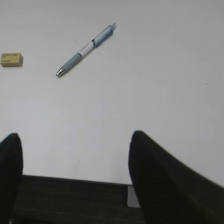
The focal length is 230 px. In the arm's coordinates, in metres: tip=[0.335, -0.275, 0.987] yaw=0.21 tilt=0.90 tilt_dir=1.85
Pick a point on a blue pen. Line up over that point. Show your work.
Blue pen: pixel (86, 48)
Spot straight below the gripper: (95, 212)
Gap right in the image ≈ 0.006 m, after correcting for the viewing angle (in raw pixels, the point is left of the landing spot)
Gap up in the image ≈ 0.223 m
Image right, in the arm's axes = (cos(yaw), sin(yaw)) = (cos(0.21), sin(0.21)) = (0.978, 0.208)
Image up, in the arm's axes = (-sin(yaw), cos(yaw)) = (-0.208, 0.978)
Move = gap right · image right + gap up · image up = 0.006 · (0.978, 0.208) + 0.223 · (-0.208, 0.978) = (-0.041, 0.219) m
Target = tip + move = (0.335, -0.275) + (-0.041, 0.219) = (0.294, -0.056) m
Distance to move = √((-0.041)² + 0.219²) = 0.223 m
Lined up to begin with (within 0.02 m)? 0.223 ≥ 0.02, so no
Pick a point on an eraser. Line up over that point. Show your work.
Eraser: pixel (12, 59)
Spot straight below the gripper: (95, 212)
Gap right in the image ≈ -0.118 m
Gap up in the image ≈ 0.207 m
Image right, in the arm's axes = (cos(yaw), sin(yaw)) = (cos(0.21), sin(0.21)) = (0.978, 0.208)
Image up, in the arm's axes = (-sin(yaw), cos(yaw)) = (-0.208, 0.978)
Move = gap right · image right + gap up · image up = -0.118 · (0.978, 0.208) + 0.207 · (-0.208, 0.978) = (-0.158, 0.178) m
Target = tip + move = (0.335, -0.275) + (-0.158, 0.178) = (0.177, -0.097) m
Distance to move = √((-0.158)² + 0.178²) = 0.238 m
Lined up to begin with (within 0.02 m)? 0.238 ≥ 0.02, so no
